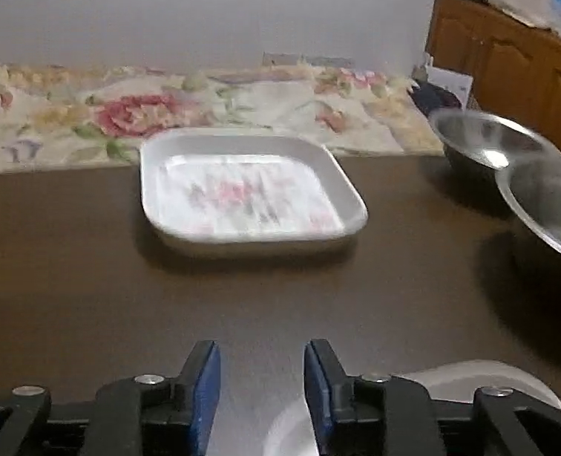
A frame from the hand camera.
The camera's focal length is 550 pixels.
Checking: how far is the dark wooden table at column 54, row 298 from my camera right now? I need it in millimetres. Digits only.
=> 292
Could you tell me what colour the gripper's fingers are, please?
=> The gripper's fingers are black.
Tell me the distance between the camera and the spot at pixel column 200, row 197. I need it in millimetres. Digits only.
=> 396
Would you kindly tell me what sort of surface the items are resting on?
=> They are resting on a dark brown tabletop.
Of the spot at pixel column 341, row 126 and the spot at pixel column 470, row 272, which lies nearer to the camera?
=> spot at pixel column 470, row 272
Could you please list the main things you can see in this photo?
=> Tray, metal bowls, floral cloth, white dish, gripper fingers
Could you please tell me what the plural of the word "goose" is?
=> The plural of "goose" is "geese".
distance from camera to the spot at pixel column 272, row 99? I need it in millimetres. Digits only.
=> 1373
